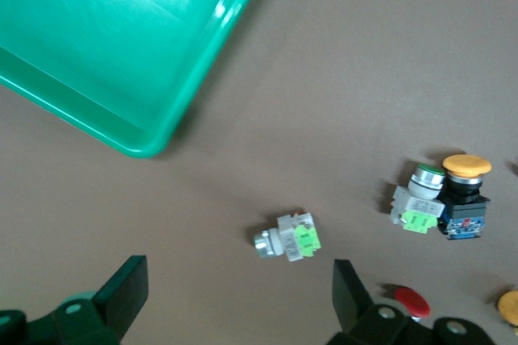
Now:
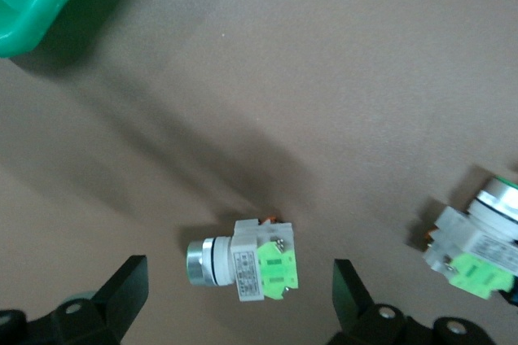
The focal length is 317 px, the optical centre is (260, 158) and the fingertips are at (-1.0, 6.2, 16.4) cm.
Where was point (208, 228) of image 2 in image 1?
[261, 225]
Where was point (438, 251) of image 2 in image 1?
[396, 212]
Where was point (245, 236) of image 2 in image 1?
[285, 225]
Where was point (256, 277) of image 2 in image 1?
[296, 246]
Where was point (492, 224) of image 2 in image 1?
[419, 192]
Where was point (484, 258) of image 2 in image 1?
[418, 211]
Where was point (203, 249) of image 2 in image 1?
[263, 237]
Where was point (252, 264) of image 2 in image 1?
[293, 239]
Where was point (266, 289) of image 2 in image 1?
[303, 252]
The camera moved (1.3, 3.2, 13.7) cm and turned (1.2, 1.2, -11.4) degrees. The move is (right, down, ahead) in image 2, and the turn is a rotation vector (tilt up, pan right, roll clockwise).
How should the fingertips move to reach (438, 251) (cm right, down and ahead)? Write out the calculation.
In image 1: (396, 212)
Lens distortion: small
Corrected for the turn = (396, 212) rotated by (-1.2, -1.2, 11.4) degrees = (375, 243)
Shift in x = 375 - 438 = -63 px
Pixels from centre = 375 - 260 = 115 px
Depth = (focal length · move right - pixels from centre · move ahead) / shift = (317 · 1.3 - 115 · 13.7) / (-63) = (412.1 - 1575.5) / (-63) = -1163.4 / (-63) = 18.5 cm
Right of the camera ≈ 10.5 cm
Down from the camera ≈ 5.6 cm
From the fingertips = (right, down, depth) - fingertips = (10.5, 5.6, 18.5) - (-1.0, 6.2, 16.4) = (11.5, -0.6, 2.1) cm
Between the fingers? no
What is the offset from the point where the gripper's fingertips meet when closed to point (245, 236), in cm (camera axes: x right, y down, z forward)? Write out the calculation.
In image 1: (285, 225)
Lens distortion: small
Corrected for the turn = (285, 225) rotated by (-1.2, -1.2, 11.4) degrees = (264, 235)
Shift in x = 264 - 245 = 19 px
Pixels from centre = 264 - 260 = 4 px
Depth = (focal length · move right - pixels from centre · move ahead) / shift = (317 · 1.3 - 4 · 13.7) / 19 = (412.1 - 54.8) / 19 = 357.3 / 19 = 18.8 cm
Right of the camera = (x - centre x) · depth / focal length = (245 - 260) · 18.8 / 317 = -0.9 cm
Down from the camera = (y - centre y) · depth / focal length = (236 - 158) · 18.8 / 317 = 4.6 cm
From the fingertips = (right, down, depth) - fingertips = (-0.9, 4.6, 18.8) - (-1.0, 6.2, 16.4) = (0.1, -1.6, 2.4) cm
Between the fingers? no
